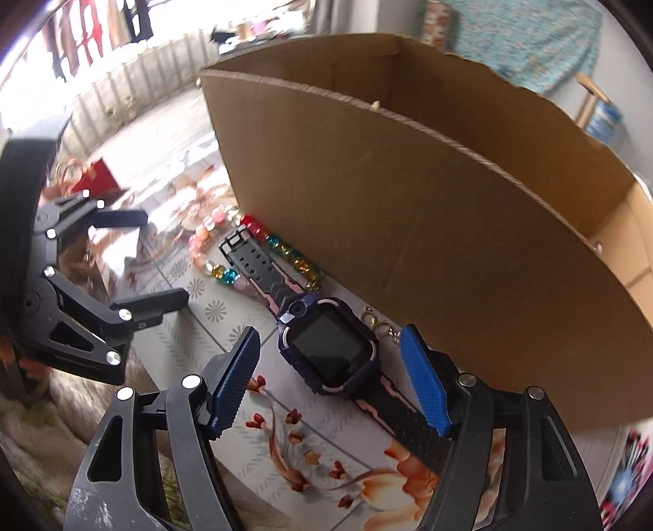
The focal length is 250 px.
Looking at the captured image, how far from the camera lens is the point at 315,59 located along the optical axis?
5.95 inches

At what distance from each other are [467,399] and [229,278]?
0.155 m

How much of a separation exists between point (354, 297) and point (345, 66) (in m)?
0.203

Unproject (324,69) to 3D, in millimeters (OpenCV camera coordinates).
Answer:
(-3, -164, 166)

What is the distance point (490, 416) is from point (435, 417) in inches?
0.79

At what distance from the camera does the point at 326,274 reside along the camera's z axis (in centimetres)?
16.8

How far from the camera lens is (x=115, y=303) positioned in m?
0.105

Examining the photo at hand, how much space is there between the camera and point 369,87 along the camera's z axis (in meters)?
0.222

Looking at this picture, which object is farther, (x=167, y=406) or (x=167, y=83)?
(x=167, y=83)

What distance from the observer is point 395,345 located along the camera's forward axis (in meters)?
0.145

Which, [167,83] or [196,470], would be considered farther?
[167,83]

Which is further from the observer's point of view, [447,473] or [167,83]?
[167,83]

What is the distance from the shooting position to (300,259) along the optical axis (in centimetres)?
17.0

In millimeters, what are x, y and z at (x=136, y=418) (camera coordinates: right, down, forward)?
(-61, 49, 52)

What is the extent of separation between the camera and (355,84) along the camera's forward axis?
205mm

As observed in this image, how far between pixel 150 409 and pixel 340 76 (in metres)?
0.263

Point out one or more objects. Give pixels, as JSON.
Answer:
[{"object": "watch", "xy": [331, 348]}, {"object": "cardboard box", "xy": [409, 212]}]

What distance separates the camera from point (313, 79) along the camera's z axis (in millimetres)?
167
